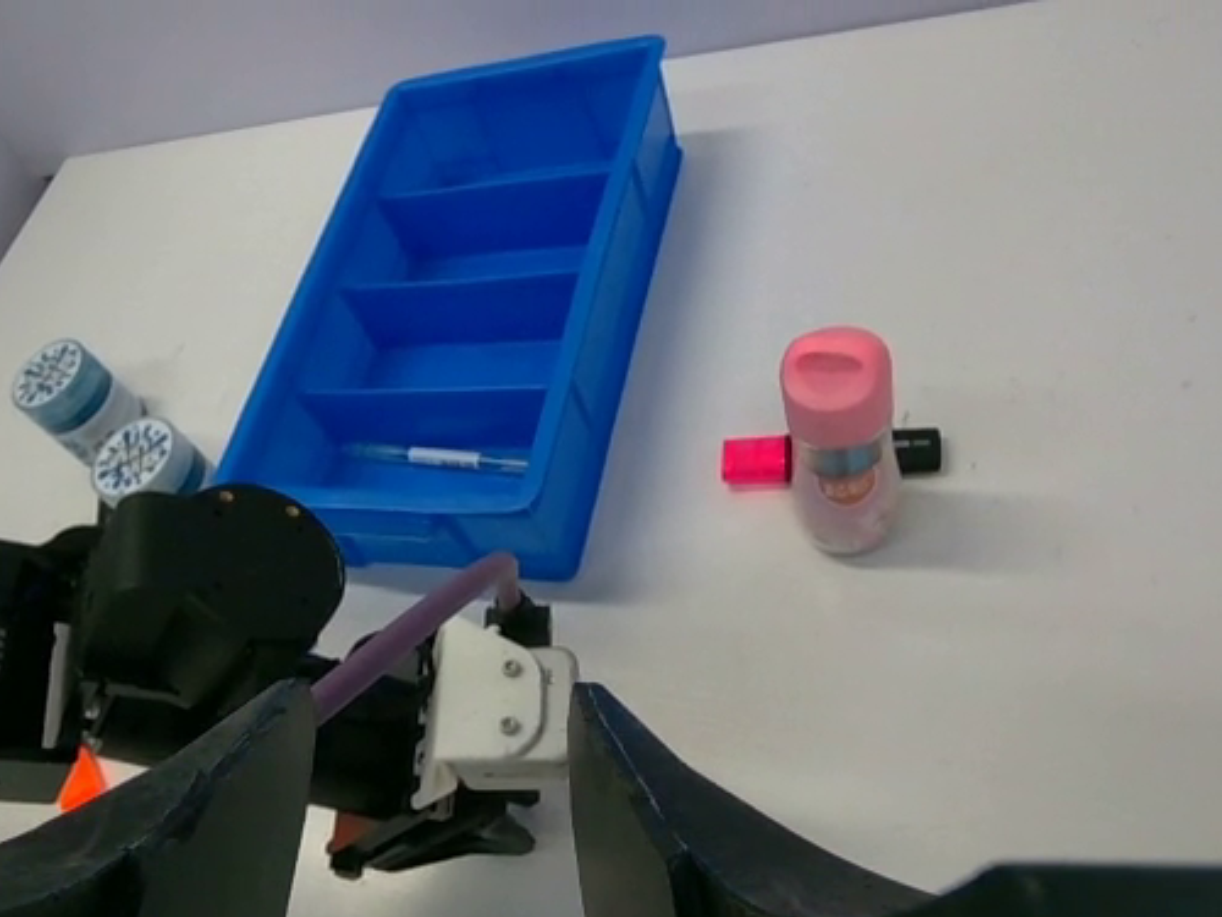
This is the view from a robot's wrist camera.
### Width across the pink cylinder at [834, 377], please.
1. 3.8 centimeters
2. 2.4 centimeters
1.

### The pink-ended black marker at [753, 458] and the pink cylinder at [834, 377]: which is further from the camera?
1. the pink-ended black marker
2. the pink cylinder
1.

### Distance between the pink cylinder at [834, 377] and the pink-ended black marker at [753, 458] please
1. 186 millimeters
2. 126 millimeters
2.

